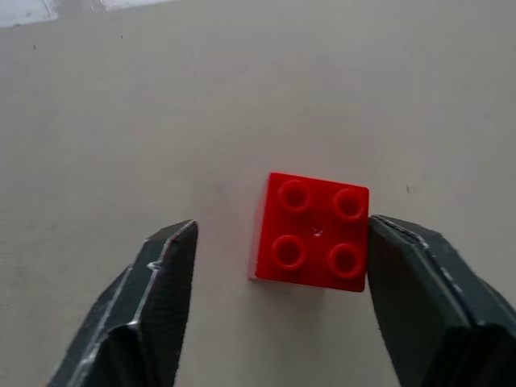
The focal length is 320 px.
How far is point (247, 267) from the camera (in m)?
0.115
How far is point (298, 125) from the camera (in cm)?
13.6
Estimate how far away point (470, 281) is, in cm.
6.2
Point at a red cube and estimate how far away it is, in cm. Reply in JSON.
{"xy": [310, 242], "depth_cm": 9.1}
